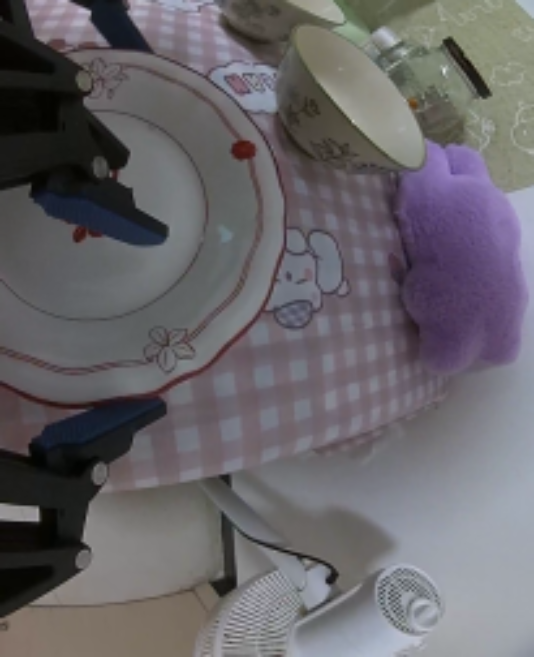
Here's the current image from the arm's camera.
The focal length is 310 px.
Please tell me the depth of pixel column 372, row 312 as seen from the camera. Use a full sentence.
The camera sees pixel column 372, row 312 at a depth of 0.226 meters.
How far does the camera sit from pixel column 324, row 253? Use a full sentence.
Pixel column 324, row 253 appears at a camera distance of 0.203 meters.
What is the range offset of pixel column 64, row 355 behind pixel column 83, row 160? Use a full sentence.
Measured from the camera, pixel column 64, row 355 sits behind pixel column 83, row 160 by 0.035 meters.
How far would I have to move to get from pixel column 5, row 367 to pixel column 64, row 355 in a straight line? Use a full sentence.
A string stretched from pixel column 5, row 367 to pixel column 64, row 355 would measure 0.024 meters.
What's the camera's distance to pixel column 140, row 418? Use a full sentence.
Pixel column 140, row 418 has a depth from the camera of 0.094 meters.
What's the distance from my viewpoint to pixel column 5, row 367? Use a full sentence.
Relative to the camera, pixel column 5, row 367 sits at a depth of 0.078 meters.
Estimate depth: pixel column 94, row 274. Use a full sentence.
Along the camera's viewing axis, pixel column 94, row 274 is 0.121 meters out.
